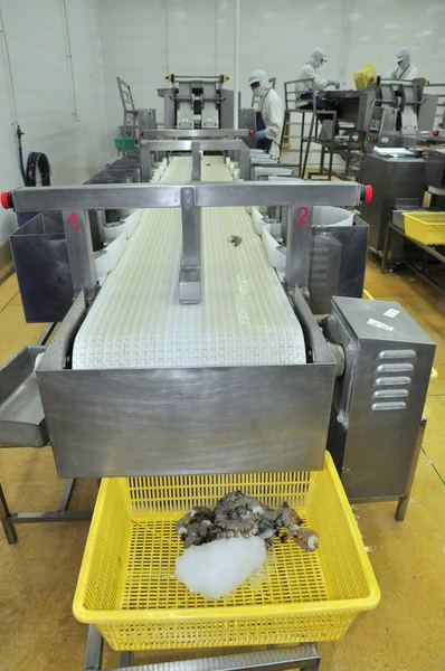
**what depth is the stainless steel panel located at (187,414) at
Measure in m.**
1.275m

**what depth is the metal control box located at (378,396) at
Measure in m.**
1.531m

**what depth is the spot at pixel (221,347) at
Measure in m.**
1.285m

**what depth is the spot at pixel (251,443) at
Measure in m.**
1.314m

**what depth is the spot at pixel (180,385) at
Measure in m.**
1.243m

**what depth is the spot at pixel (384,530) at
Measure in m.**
1.861m

